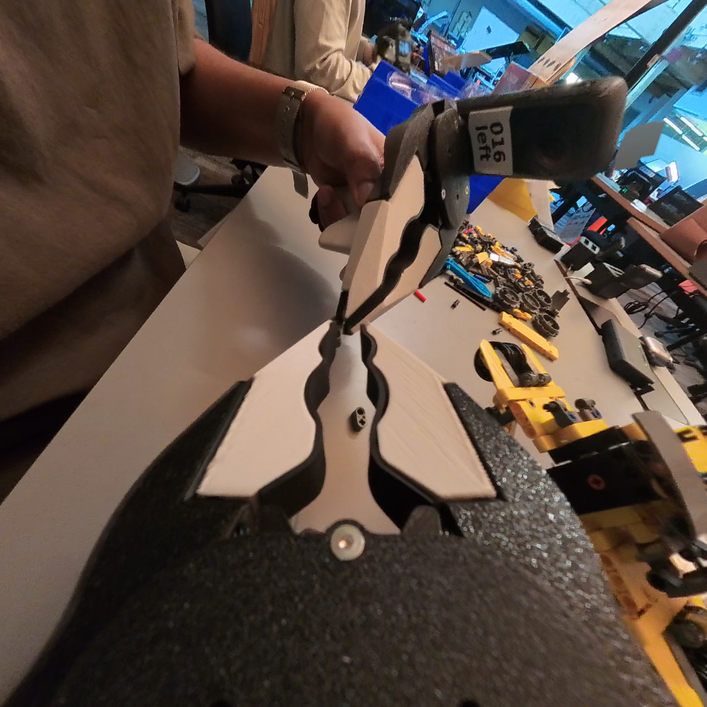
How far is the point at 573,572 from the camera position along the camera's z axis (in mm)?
52

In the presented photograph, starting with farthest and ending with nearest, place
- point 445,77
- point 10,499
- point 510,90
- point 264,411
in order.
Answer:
point 445,77
point 510,90
point 10,499
point 264,411

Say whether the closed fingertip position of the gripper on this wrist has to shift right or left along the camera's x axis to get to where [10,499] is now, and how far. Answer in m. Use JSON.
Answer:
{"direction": "left", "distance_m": 0.144}

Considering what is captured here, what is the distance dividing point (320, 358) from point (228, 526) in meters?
0.059

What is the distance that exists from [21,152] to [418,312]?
295 millimetres

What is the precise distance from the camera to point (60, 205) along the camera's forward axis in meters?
0.147

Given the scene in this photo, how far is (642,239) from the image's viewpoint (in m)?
1.772

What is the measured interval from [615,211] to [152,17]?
2.740 metres

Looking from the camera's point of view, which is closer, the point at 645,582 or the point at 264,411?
the point at 264,411

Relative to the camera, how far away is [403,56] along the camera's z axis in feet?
4.465

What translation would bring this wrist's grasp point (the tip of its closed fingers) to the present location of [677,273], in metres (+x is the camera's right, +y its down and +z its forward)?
(1.752, -0.419, 1.452)

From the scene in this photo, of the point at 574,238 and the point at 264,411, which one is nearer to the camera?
the point at 264,411

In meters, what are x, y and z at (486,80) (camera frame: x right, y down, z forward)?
(1.167, -2.389, 2.592)

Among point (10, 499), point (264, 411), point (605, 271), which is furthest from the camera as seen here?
point (605, 271)

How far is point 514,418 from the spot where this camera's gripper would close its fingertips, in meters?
0.131

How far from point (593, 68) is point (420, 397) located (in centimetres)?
721.0

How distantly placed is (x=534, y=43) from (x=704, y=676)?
676.2 cm

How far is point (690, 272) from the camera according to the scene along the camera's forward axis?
1487 millimetres

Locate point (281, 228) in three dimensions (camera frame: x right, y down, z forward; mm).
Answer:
(-76, -131, 311)

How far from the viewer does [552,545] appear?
0.056 metres

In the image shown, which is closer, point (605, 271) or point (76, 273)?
point (76, 273)

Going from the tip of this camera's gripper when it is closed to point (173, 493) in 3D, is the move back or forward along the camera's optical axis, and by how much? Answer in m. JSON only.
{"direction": "back", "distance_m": 0.089}

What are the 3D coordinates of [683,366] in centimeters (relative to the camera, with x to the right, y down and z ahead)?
(325.4, 12.5, 292.7)

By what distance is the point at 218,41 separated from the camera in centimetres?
82.8

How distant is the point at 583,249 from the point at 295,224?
64.9 cm

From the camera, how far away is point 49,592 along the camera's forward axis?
0.115m

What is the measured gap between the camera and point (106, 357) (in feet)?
0.580
